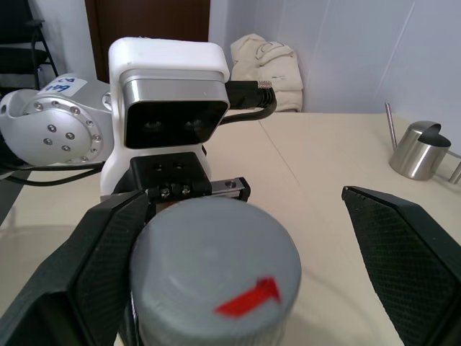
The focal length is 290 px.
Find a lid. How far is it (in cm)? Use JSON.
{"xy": [215, 274], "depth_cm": 6.9}
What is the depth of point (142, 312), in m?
0.068
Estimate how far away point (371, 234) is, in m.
0.084
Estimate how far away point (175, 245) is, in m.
0.077
